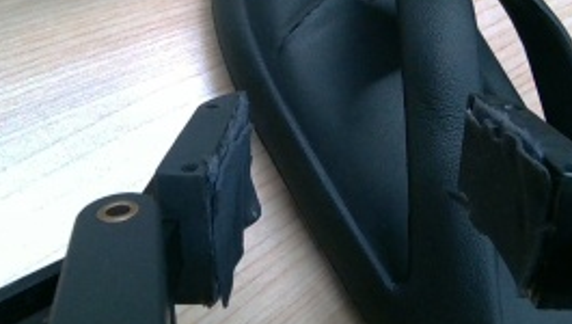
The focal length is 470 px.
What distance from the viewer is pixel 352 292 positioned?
0.156 m

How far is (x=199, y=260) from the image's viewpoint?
8.0cm

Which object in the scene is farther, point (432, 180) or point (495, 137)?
point (432, 180)

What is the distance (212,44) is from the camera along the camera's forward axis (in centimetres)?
18.3

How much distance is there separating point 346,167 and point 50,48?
11.0 cm

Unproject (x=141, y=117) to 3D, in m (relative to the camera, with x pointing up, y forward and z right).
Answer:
(0.016, 0.166, -0.050)

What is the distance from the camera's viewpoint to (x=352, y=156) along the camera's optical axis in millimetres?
163

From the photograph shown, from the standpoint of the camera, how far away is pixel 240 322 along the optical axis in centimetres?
15.7

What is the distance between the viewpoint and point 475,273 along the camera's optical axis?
0.132 meters

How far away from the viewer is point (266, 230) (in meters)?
0.168

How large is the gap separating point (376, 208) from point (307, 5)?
85 millimetres

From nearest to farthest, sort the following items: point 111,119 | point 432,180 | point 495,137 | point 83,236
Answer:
1. point 83,236
2. point 495,137
3. point 432,180
4. point 111,119

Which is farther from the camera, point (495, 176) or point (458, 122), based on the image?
point (458, 122)

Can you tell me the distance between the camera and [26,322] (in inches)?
2.73

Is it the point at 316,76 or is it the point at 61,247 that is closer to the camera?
the point at 61,247

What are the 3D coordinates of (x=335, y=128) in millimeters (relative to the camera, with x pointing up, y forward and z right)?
(12, 166, 18)

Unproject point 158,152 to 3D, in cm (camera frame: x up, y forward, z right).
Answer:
(0.4, 16.4, -4.4)

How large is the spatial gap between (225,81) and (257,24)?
0.083 ft

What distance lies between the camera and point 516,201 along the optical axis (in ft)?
0.268

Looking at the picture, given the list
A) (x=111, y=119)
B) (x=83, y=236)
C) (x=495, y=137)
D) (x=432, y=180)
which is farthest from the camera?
(x=111, y=119)

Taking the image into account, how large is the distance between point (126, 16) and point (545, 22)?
15.6 centimetres

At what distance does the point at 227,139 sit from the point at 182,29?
0.108 m

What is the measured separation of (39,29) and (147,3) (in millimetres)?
39
